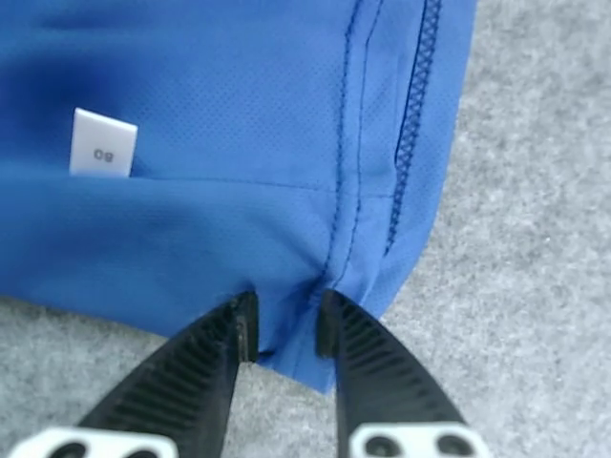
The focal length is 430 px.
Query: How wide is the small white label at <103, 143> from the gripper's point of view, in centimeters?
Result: 1.6
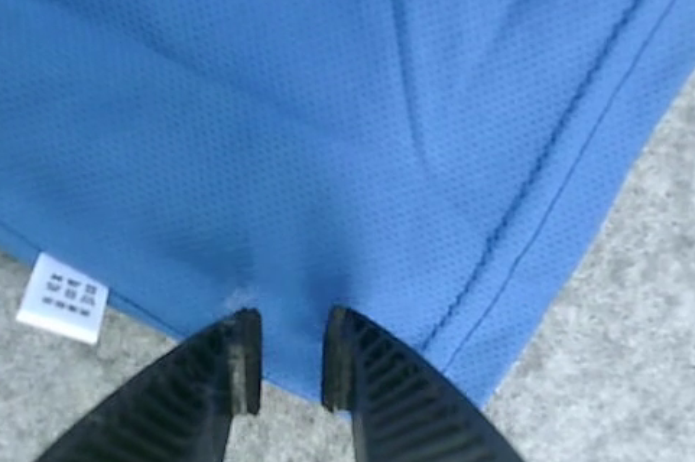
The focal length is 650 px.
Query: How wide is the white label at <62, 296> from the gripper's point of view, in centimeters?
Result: 1.7
